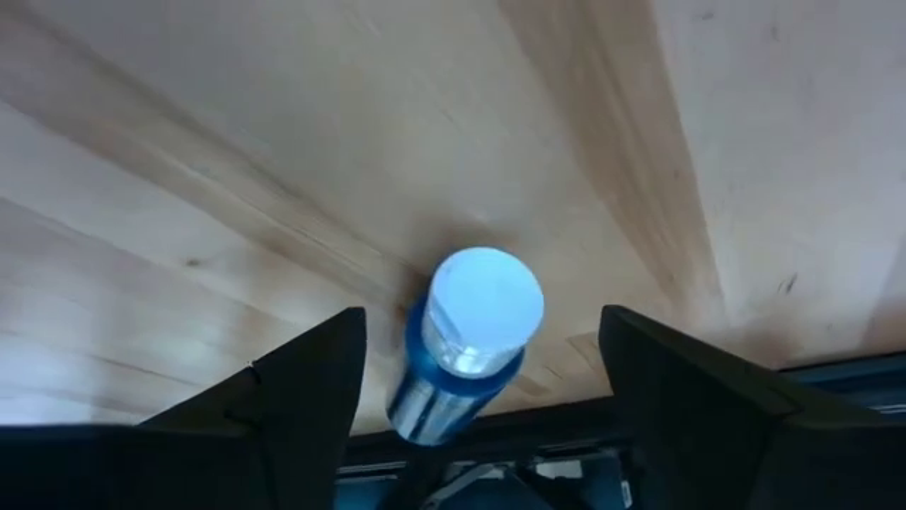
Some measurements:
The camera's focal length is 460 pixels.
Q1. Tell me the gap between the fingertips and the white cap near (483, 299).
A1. 8 millimetres

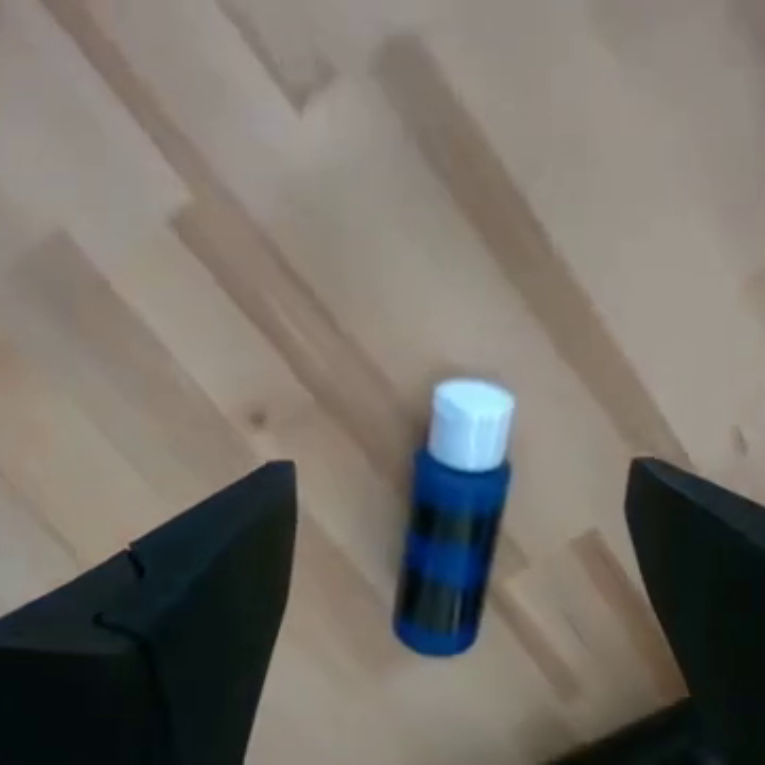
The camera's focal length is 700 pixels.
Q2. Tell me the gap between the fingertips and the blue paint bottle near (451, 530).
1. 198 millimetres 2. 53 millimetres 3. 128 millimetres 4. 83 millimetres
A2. 3.

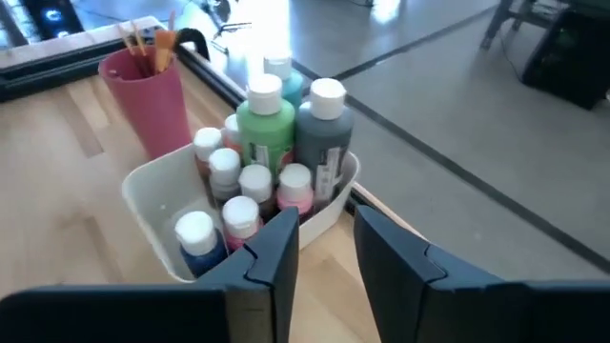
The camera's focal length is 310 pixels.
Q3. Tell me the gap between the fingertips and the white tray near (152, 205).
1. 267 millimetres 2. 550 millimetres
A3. 1.

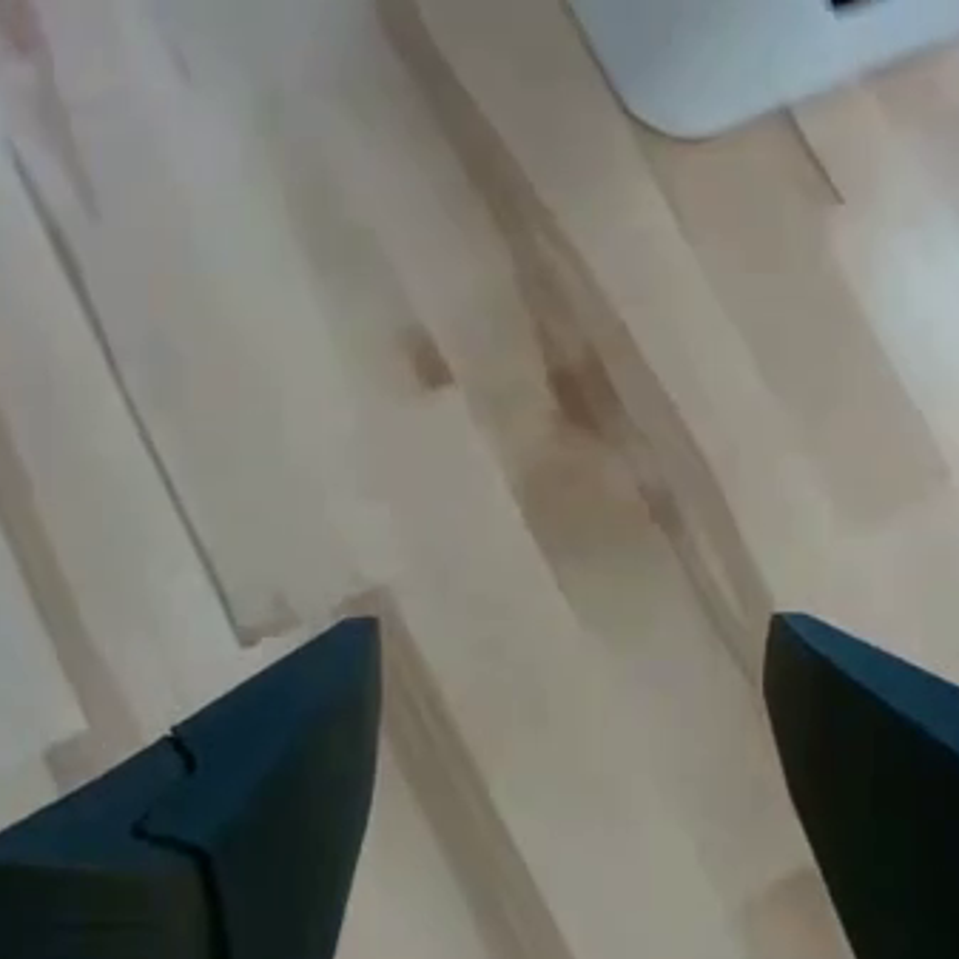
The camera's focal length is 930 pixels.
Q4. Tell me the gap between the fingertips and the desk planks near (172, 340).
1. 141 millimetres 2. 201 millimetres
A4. 2.

